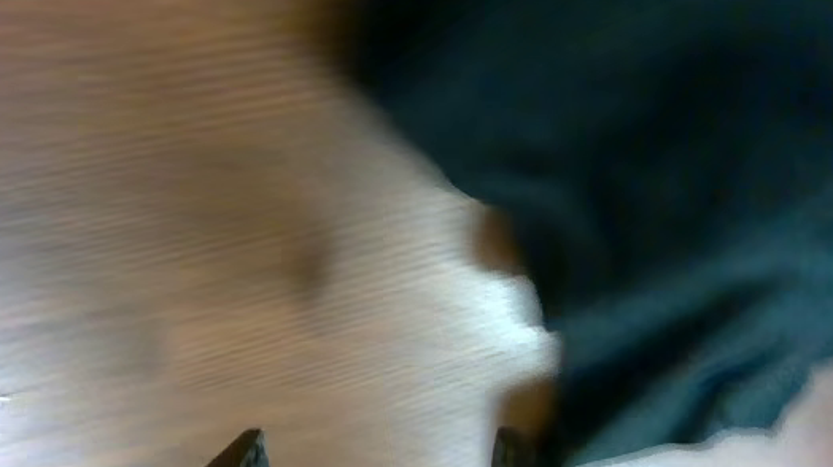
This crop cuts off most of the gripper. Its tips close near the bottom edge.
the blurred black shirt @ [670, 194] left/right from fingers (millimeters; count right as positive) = +70
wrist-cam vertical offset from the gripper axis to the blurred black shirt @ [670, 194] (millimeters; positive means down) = -35
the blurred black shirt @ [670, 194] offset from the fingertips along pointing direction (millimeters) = 49
